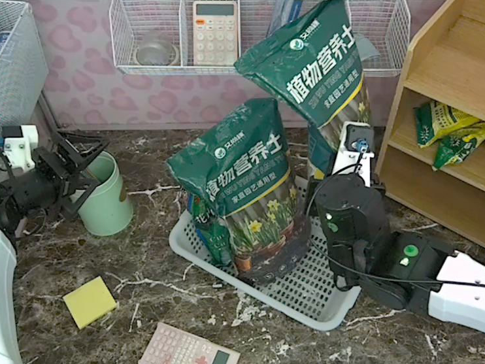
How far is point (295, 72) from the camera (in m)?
0.67
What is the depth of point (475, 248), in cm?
100.4
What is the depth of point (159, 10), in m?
0.99
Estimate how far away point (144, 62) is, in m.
0.98
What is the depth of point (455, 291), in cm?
49.8
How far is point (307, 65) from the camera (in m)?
0.68
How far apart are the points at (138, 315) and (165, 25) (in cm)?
58.4
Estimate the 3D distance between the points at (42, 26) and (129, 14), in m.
0.22
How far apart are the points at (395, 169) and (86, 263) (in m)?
0.70
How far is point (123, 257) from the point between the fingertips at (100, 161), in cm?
30.9
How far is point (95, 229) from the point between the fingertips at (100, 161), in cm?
32.6
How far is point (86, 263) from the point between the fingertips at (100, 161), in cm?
32.6
